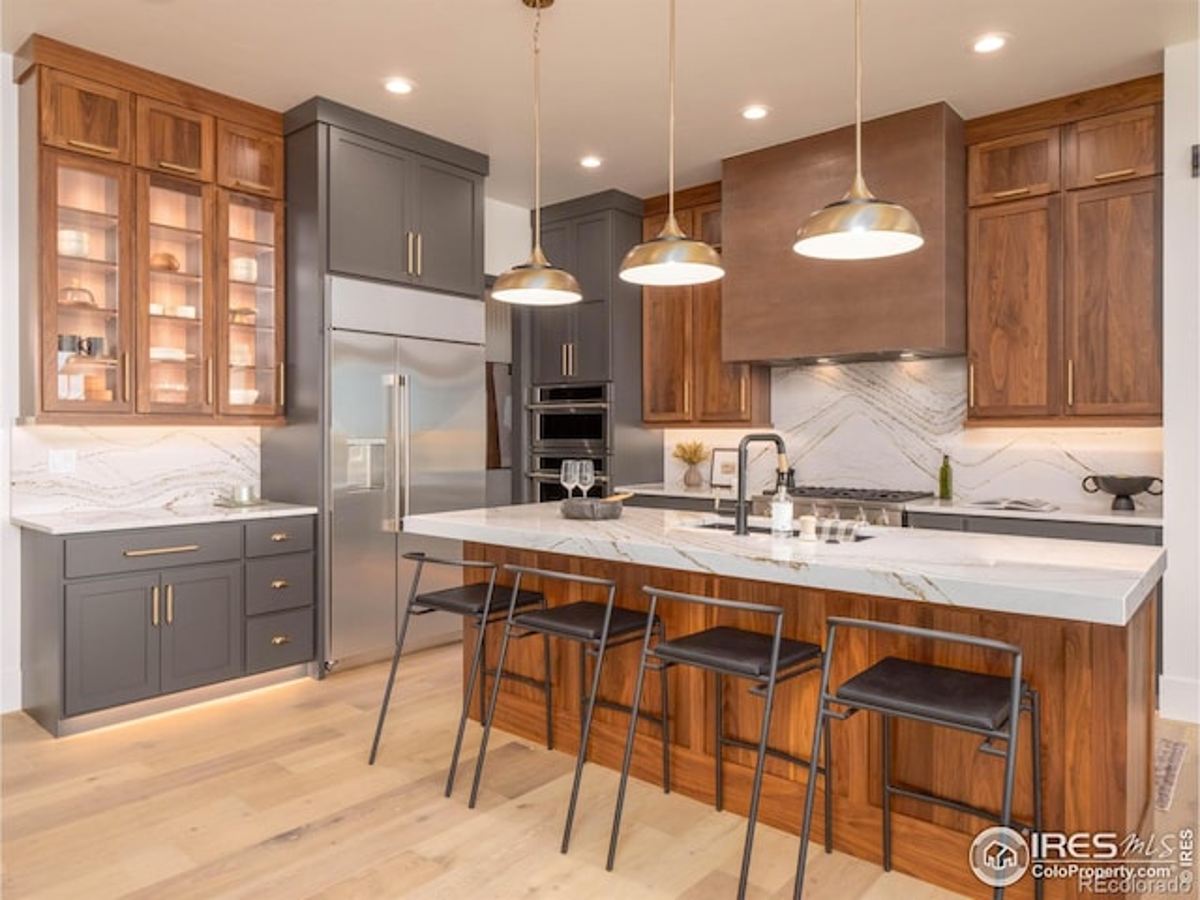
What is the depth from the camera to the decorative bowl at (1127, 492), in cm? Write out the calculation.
Opposite edges: (1081, 488), (1163, 490)
Actual size across the line of sight ≈ 39.7 cm
Apparent size = √((1163 − 1081)² + (490 − 488)²) = 82 px
Focal length ≈ 800 px
Depth = focal length × actual size ÷ apparent size = 800 × 39.7 ÷ 82 = 387.3 cm
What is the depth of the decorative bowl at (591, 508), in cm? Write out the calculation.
Opposite edges: (559, 508), (622, 510)
Actual size across the line of sight ≈ 24.3 cm
Apparent size = √((622 − 559)² + (510 − 508)²) = 63 px
Depth = focal length × actual size ÷ apparent size = 800 × 24.3 ÷ 63 = 308.6 cm
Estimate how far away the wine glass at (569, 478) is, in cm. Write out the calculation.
Opposite edges: (569, 458), (569, 498)
Actual size across the line of sight ≈ 15.1 cm
Apparent size = 498 − 458 = 40 px
Depth = focal length × actual size ÷ apparent size = 800 × 15.1 ÷ 40 = 302.0 cm
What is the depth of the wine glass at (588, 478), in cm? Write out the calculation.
Opposite edges: (587, 459), (587, 497)
Actual size across the line of sight ≈ 14.6 cm
Apparent size = 497 − 459 = 38 px
Depth = focal length × actual size ÷ apparent size = 800 × 14.6 ÷ 38 = 307.4 cm
